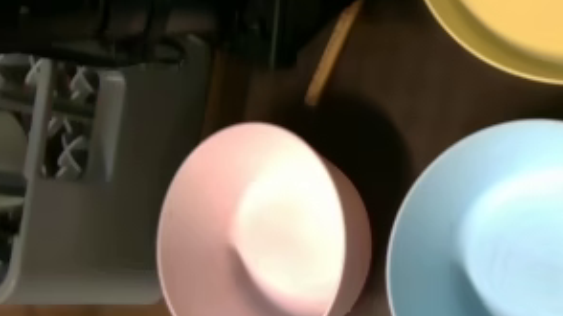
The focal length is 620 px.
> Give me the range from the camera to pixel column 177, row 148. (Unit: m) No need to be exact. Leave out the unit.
0.40
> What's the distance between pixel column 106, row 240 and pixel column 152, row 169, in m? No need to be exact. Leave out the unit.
0.05
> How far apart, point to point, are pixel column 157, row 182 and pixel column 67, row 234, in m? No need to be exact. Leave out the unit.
0.06
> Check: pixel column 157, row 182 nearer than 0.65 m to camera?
Yes
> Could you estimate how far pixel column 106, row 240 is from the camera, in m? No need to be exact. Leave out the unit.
0.37
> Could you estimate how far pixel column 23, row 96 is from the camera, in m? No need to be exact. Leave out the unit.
0.50
